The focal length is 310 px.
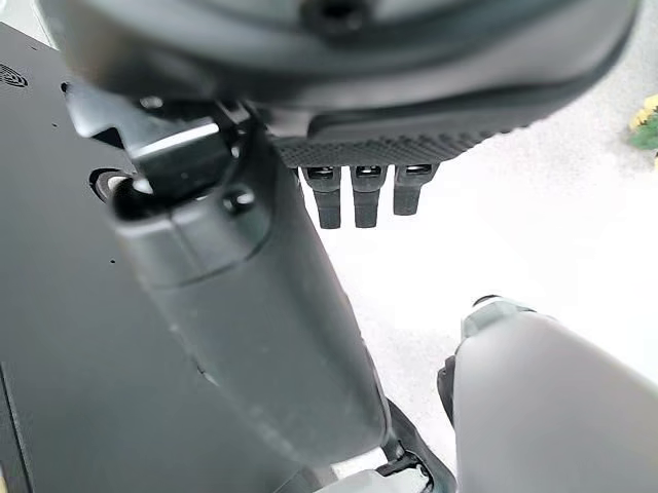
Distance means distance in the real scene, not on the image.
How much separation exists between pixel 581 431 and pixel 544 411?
0.057 ft

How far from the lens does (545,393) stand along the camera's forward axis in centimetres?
17.3

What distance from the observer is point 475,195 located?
486mm

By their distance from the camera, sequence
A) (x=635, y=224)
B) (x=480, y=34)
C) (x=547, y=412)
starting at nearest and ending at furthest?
(x=480, y=34) < (x=547, y=412) < (x=635, y=224)

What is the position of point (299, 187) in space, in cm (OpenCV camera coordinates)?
(-0.7, -1.6, 7.2)

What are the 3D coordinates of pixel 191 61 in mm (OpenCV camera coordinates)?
(-21, -30, 48)

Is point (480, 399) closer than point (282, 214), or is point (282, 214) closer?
point (282, 214)

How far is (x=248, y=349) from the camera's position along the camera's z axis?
0.201 feet

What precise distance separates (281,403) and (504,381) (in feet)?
0.583

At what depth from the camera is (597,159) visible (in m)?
0.416

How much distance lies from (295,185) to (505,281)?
475 millimetres

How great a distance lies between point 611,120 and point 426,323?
0.377m

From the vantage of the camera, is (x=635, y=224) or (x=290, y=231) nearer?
(x=290, y=231)

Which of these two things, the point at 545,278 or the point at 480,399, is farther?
the point at 545,278

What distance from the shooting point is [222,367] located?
62mm

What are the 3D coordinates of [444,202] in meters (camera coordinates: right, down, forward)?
(0.190, -0.088, 0.507)

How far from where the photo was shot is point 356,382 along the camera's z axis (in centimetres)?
7.6

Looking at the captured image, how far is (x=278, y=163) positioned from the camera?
0.202 feet

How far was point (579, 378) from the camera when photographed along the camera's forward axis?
176 mm

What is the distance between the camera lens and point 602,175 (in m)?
0.411

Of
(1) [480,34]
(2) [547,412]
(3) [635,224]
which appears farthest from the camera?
(3) [635,224]

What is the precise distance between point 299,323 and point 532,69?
0.196ft

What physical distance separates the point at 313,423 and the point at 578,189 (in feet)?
1.674
